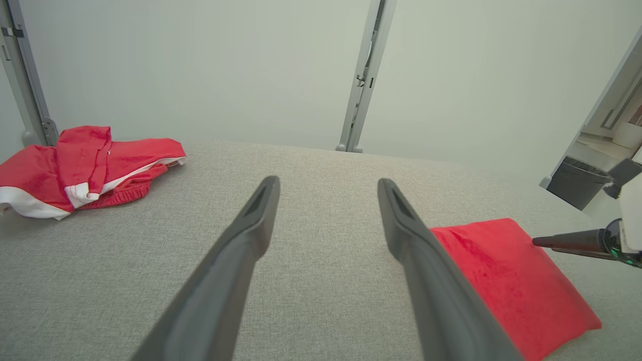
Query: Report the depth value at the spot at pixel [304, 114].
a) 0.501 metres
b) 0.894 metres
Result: b
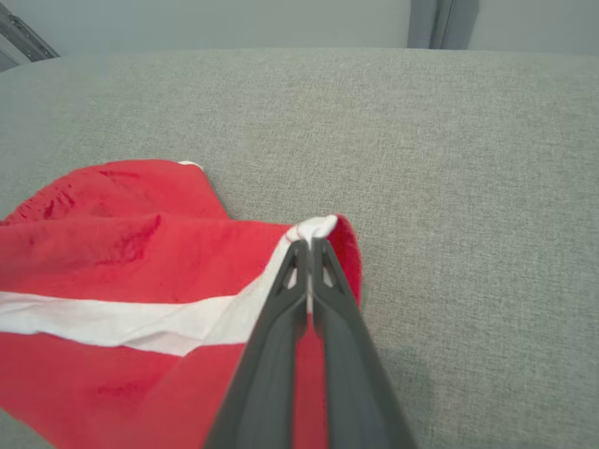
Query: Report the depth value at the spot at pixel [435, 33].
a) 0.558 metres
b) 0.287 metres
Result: a
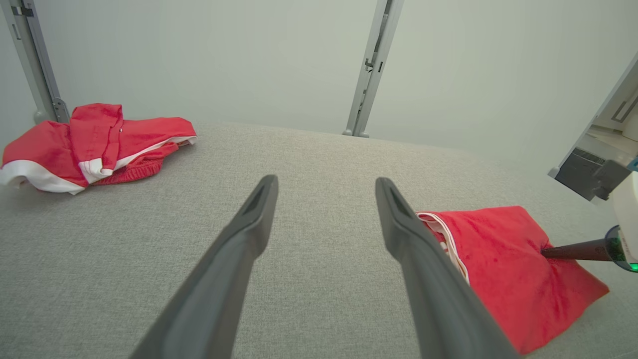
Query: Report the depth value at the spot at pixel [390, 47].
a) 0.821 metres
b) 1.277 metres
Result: a
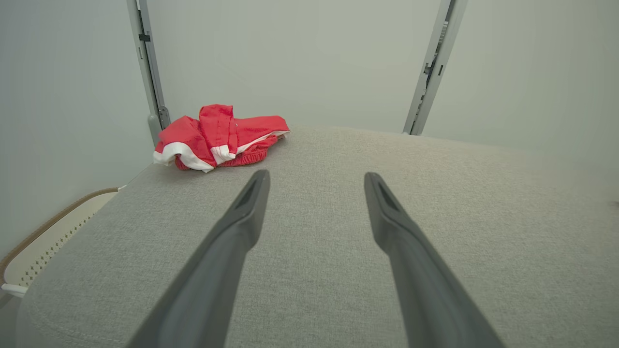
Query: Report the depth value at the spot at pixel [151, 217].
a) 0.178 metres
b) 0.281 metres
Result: b
